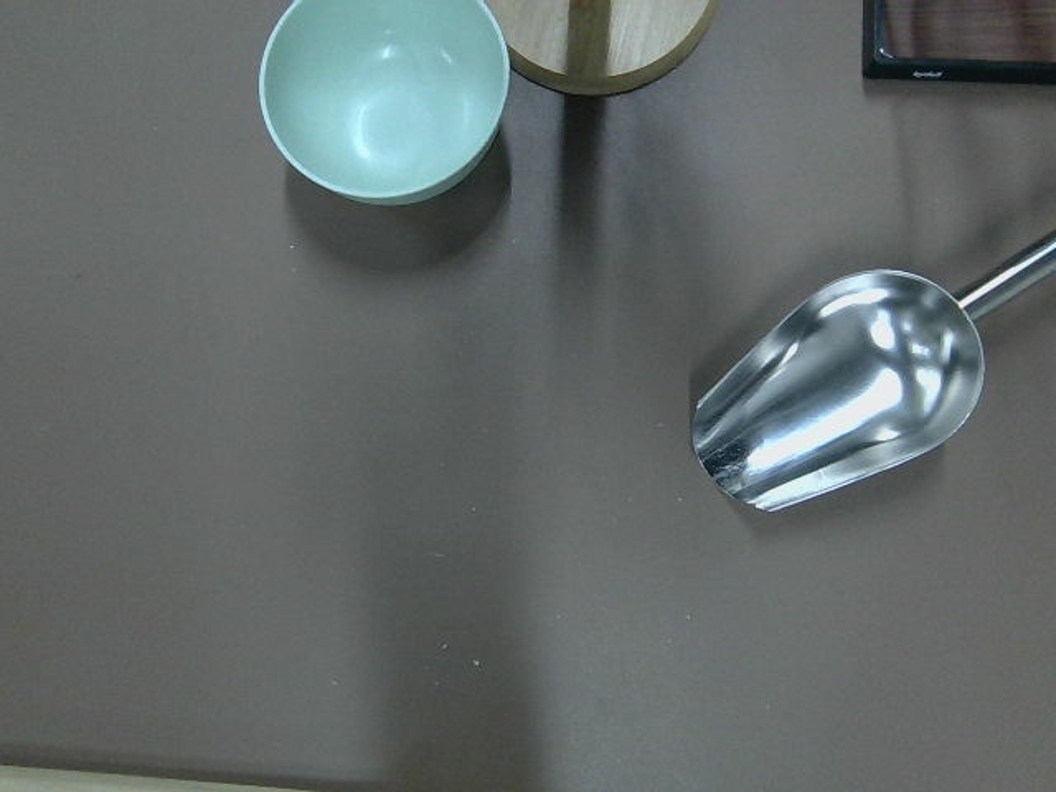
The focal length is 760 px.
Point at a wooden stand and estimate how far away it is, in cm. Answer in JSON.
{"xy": [596, 48], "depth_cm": 44.8}
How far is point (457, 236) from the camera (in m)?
0.45
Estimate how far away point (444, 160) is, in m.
0.44
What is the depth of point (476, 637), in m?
0.42
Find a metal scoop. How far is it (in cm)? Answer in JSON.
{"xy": [867, 378], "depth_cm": 39.5}
